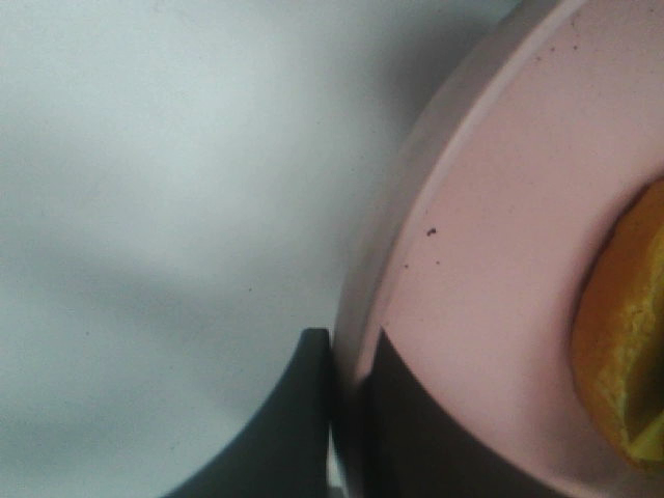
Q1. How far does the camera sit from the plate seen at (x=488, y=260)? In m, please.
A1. 0.125

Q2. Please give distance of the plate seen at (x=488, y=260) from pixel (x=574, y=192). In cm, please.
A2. 2.8

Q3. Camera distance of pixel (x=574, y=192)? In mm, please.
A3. 129

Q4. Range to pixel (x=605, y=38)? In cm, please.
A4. 11.1

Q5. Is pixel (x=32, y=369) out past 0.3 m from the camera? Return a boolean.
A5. false

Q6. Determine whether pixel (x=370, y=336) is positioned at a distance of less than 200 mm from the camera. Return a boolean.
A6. true

